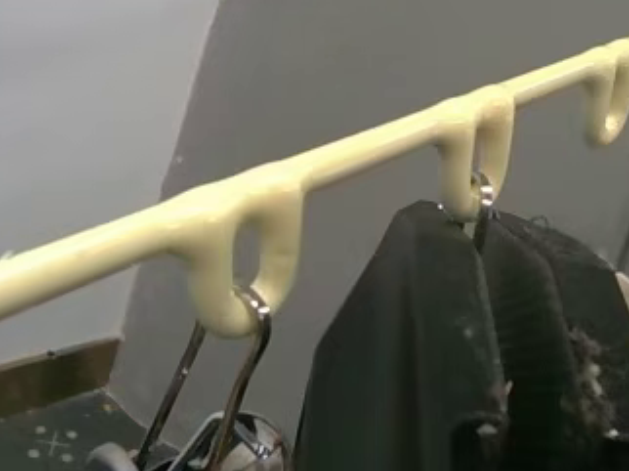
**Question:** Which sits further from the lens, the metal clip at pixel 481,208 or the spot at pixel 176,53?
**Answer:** I'd go with the spot at pixel 176,53.

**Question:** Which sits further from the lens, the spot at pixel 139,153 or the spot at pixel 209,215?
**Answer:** I'd go with the spot at pixel 139,153.

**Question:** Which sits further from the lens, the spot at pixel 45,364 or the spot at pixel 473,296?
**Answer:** I'd go with the spot at pixel 45,364.

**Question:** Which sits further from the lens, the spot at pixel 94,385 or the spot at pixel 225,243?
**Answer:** I'd go with the spot at pixel 94,385.

